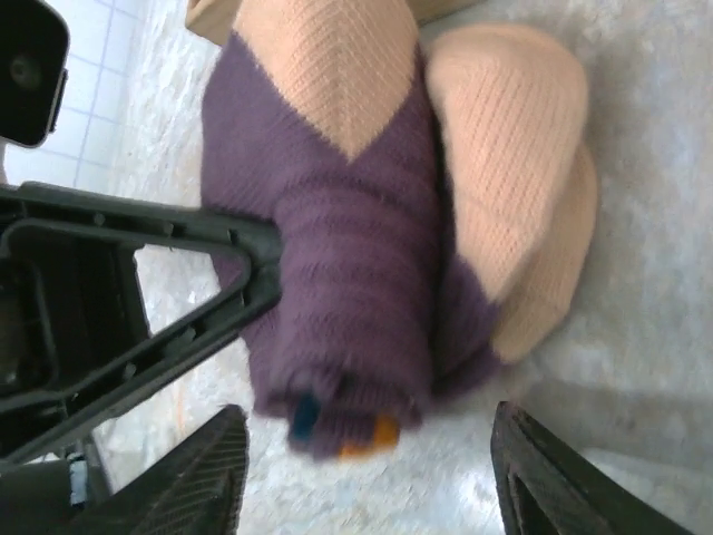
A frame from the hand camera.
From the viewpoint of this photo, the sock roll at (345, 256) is 83 mm away.
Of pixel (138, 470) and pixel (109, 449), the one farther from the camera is pixel (109, 449).
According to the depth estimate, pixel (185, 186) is 305 mm from the camera.
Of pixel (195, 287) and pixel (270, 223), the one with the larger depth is pixel (195, 287).
